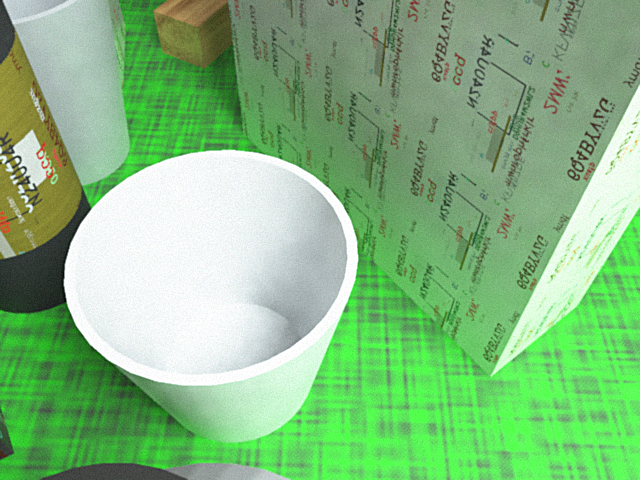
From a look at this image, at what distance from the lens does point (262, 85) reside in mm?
297

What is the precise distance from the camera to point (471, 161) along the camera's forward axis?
200mm

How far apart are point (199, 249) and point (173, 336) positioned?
0.134ft

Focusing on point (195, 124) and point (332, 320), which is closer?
point (332, 320)

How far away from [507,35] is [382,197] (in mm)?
103

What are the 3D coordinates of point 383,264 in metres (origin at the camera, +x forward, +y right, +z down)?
(0.286, 0.029, 0.011)

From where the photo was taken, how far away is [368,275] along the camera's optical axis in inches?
11.37

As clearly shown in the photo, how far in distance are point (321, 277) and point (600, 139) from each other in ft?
0.36

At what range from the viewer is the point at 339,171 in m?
0.28

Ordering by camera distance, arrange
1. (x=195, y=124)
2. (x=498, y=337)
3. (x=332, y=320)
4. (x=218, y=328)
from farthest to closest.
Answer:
(x=195, y=124)
(x=218, y=328)
(x=498, y=337)
(x=332, y=320)

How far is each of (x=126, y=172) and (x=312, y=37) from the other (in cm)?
13.9

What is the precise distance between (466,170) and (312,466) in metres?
0.12

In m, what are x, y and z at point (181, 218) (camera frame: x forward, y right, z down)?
(0.235, -0.052, -0.008)

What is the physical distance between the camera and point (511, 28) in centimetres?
16.1

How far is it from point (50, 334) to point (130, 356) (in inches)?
2.97

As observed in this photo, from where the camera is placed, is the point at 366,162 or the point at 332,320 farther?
the point at 366,162

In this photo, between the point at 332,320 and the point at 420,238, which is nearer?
the point at 332,320

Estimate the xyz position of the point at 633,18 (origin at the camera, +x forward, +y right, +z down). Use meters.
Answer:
(0.134, 0.067, -0.048)

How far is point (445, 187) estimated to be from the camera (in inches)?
8.59

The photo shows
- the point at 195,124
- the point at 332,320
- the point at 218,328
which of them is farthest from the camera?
the point at 195,124

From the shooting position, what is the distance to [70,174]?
25.2 centimetres

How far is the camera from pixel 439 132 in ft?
0.68

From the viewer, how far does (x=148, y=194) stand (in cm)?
22.0
